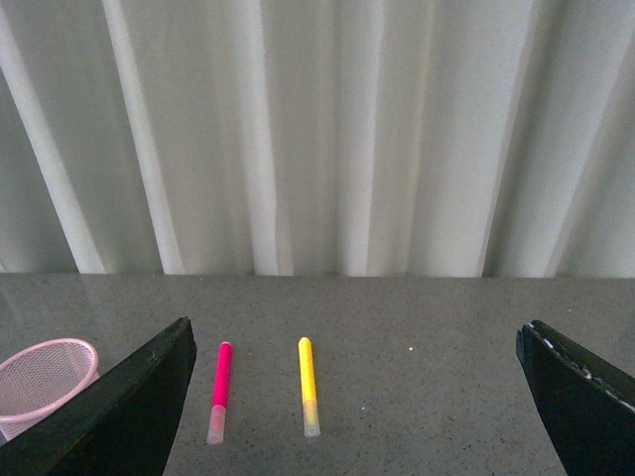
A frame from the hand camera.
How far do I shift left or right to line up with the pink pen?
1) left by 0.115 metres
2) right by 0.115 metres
1
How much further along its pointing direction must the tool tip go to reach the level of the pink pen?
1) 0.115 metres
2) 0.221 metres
2
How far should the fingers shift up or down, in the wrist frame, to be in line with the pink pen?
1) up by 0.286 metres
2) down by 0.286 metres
2
